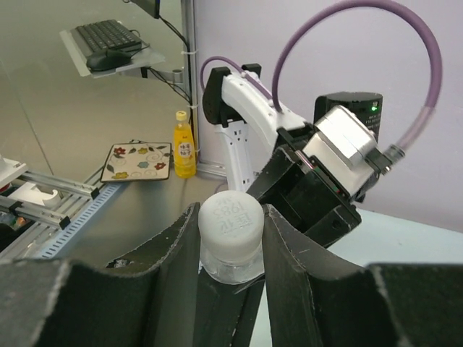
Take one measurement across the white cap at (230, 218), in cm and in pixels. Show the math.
True size ~ 3.4 cm
Opposite edges: (223, 261), (236, 191)
Size in pixels = sqrt((236 - 223)**2 + (261 - 191)**2) = 71 px
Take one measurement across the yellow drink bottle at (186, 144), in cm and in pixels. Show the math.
True size ~ 6.0 cm
Opposite edges: (173, 144), (194, 144)
Size in pixels = 194 - 173 = 21 px
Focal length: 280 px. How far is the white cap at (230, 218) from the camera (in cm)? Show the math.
Depth = focal length * true size / size in pixels = 280 * 3.4 / 71 = 13.4 cm
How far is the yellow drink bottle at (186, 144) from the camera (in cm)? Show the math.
Depth = focal length * true size / size in pixels = 280 * 6.0 / 21 = 80.0 cm
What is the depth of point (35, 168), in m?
0.948
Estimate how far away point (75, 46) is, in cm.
74.5
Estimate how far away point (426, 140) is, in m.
0.743
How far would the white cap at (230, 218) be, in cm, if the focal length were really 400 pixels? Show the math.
Depth = focal length * true size / size in pixels = 400 * 3.4 / 71 = 19.2 cm
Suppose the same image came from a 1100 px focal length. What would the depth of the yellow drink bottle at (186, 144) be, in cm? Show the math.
Depth = focal length * true size / size in pixels = 1100 * 6.0 / 21 = 314.3 cm
